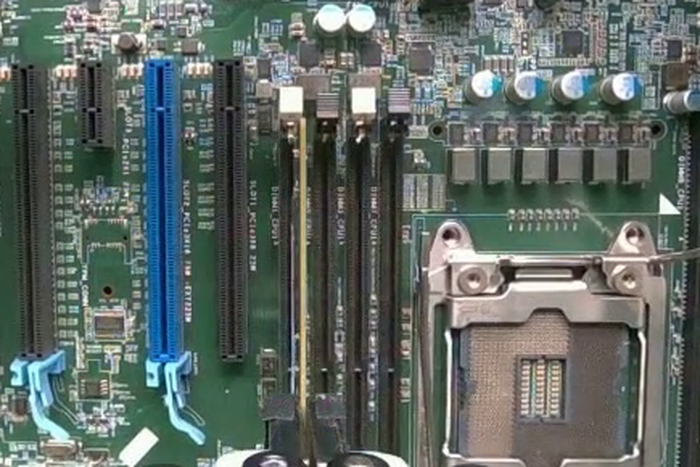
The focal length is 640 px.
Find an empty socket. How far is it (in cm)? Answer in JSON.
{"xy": [538, 376], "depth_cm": 19.5}
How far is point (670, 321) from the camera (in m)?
0.194
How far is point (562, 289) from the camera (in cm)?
18.9
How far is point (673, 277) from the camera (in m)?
0.194
